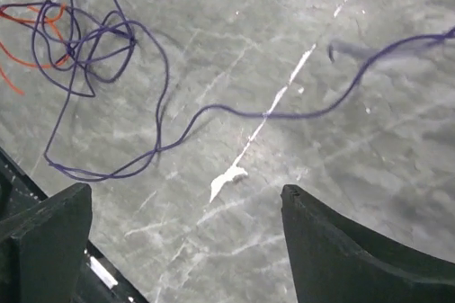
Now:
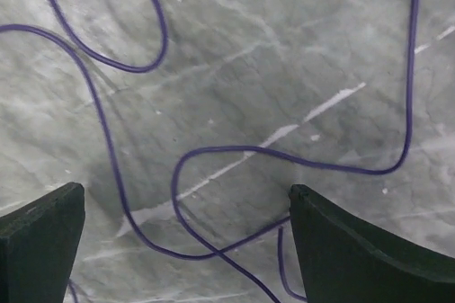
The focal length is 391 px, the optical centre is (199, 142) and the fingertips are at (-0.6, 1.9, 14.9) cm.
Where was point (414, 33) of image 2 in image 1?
[330, 3]
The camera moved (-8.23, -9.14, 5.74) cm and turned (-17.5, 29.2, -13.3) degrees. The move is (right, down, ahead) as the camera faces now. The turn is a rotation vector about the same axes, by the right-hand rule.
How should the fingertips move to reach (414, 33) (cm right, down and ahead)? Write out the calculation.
Match in image 1: (330, 3)
Lens distortion: small
Without the rotation = (330, 3) rotated by (17.5, -29.2, 13.3) degrees = (176, -124)
Disparity in x = 176 − 414 = -238 px
Pixels from centre = 176 − 199 = -23 px
Depth = (focal length × move right − pixels from centre × move ahead) ÷ disparity = (391 × (-8.23) − (-23) × 5.74) ÷ (-238) = (-3217.93 − (-132.02)) ÷ (-238) = -3085.91 ÷ (-238) = 13.0 cm
Right of the camera = (x − centre x) × depth ÷ focal length = (414 − 199) × 13.0 ÷ 391 = 7.1 cm
Down from the camera = (y − centre y) × depth ÷ focal length = (33 − 142) × 13.0 ÷ 391 = -3.6 cm
Offset = (right, down, depth) − fingertips = (7.1, -3.6, 13.0) − (-0.6, 1.9, 14.9) = (7.7, -5.5, -1.9) cm
Between the fingers? no
